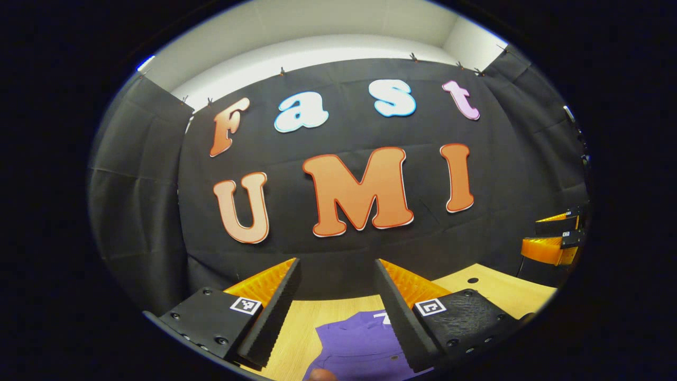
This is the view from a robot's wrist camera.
From the camera, how far is pixel (366, 72) in millimetres? Roughly is fine. Just the number. -> 615
How far back from the lens is pixel (353, 216) in millimetres? Roughly is fine. Just the number. -> 607
i need the depth for pixel (420, 97)
(Unit: millimetres) Roughly is fine. Just the number. -> 568
Along the viewing direction, how far away is pixel (301, 144) in millimetres? Roughly is fine. Just the number. -> 636
